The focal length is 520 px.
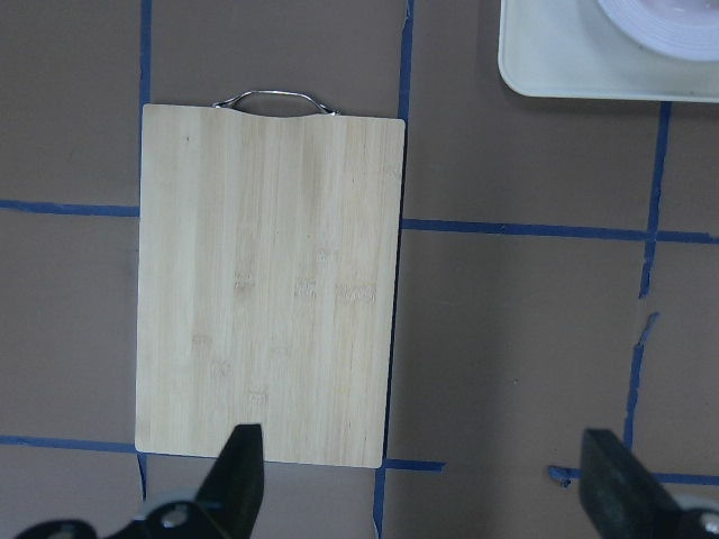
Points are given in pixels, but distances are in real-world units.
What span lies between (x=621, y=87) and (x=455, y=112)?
0.153 m

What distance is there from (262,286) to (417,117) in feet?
0.705

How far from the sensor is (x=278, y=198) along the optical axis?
48.3 centimetres

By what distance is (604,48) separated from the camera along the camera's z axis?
47.3cm

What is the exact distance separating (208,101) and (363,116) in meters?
0.146

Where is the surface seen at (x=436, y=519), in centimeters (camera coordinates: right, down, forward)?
(7.5, 25.0, 52.5)

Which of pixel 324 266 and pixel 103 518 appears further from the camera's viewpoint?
pixel 103 518

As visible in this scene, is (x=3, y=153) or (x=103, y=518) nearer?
(x=3, y=153)

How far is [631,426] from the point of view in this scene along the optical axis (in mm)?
508

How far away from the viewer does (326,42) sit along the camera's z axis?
1.574ft

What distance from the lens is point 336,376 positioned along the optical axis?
500mm

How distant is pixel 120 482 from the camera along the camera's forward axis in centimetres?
52.7

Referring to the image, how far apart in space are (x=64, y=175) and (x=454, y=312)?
396mm

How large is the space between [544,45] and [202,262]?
1.221ft

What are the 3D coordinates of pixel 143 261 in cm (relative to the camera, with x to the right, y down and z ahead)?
(-20.7, -1.0, 49.1)

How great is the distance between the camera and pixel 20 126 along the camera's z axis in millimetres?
493

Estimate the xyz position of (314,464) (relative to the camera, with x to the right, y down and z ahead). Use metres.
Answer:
(-0.047, 0.188, 0.509)

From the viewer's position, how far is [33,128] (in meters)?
0.493

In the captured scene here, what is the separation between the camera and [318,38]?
0.480 meters

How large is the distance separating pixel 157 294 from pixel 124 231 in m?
0.070

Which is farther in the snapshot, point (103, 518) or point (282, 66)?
point (103, 518)
